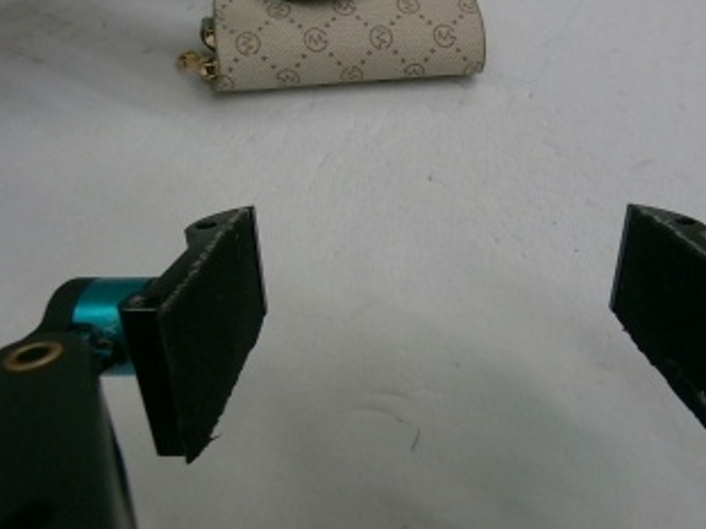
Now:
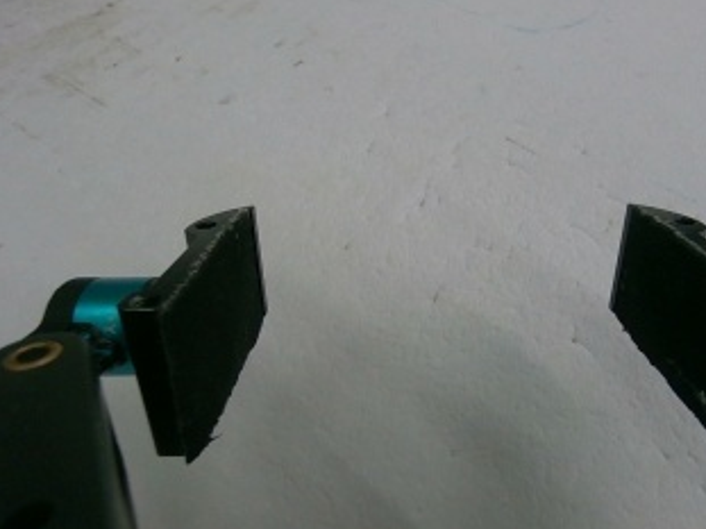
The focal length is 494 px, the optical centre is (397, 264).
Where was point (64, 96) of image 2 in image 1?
[8, 59]
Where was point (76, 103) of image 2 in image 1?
[18, 62]
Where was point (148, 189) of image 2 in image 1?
[87, 116]
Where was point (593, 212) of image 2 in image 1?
[448, 97]
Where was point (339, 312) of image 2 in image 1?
[246, 179]
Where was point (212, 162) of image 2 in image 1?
[138, 93]
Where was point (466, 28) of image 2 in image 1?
out of view
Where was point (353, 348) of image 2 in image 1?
[258, 200]
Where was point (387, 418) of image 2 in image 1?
[285, 239]
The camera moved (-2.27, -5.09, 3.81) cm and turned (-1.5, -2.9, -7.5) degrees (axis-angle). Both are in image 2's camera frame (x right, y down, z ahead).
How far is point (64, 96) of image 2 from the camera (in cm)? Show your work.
In image 1: (8, 59)
Lens distortion: small
Without the rotation = (8, 59) rotated by (1.5, 2.9, 7.5) degrees = (72, 5)
Disparity in y = 5 - 96 = -91 px
Pixels from centre = 5 - 264 = -259 px
Depth = (focal length * move down - pixels from centre * move ahead) / disparity = (494 * (-5.09) - (-259) * 3.81) / (-91) = (-2514.46 - (-986.79)) / (-91) = -1527.67 / (-91) = 16.8 cm
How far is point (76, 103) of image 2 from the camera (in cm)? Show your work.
In image 1: (18, 62)
Lens distortion: small
Without the rotation = (18, 62) rotated by (1.5, 2.9, 7.5) degrees = (81, 9)
Disparity in y = 9 - 103 = -94 px
Pixels from centre = 9 - 264 = -255 px
Depth = (focal length * move down - pixels from centre * move ahead) / disparity = (494 * (-5.09) - (-255) * 3.81) / (-94) = (-2514.46 - (-971.55)) / (-94) = -1542.91 / (-94) = 16.4 cm
